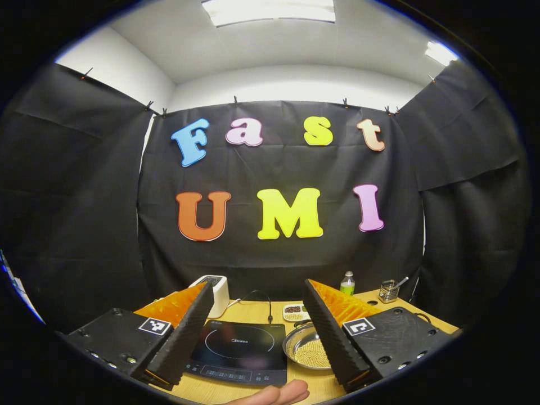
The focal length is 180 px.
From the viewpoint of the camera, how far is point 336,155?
3.341ft

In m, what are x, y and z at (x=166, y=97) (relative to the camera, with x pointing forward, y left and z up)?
(1.397, 1.111, 1.314)

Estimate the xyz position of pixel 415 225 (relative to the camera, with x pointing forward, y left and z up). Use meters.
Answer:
(0.887, -0.963, -0.161)

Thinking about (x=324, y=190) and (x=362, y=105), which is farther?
(x=362, y=105)

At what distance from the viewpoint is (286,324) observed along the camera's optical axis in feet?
1.73

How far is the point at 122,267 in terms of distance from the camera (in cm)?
65.6

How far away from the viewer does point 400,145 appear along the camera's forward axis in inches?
39.21

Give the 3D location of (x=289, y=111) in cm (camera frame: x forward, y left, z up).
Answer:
(106.5, -13.9, 69.4)

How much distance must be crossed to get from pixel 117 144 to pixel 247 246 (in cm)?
100.6

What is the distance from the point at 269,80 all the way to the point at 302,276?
181.7cm

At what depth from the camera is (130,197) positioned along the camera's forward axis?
2.639ft

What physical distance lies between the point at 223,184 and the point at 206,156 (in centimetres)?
23.1

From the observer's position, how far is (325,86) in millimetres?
1241

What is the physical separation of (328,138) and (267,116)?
425 millimetres

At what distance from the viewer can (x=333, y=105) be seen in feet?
3.55

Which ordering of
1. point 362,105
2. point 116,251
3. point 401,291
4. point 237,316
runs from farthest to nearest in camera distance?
point 362,105, point 401,291, point 116,251, point 237,316

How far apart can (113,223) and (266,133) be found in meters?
1.06

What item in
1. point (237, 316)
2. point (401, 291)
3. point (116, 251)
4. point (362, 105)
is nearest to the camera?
point (237, 316)

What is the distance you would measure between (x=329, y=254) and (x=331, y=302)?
33.85 inches

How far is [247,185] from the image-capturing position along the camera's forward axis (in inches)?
38.42

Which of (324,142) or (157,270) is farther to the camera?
(324,142)

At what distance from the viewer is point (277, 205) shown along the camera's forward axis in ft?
3.17

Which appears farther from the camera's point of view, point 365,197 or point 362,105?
point 362,105
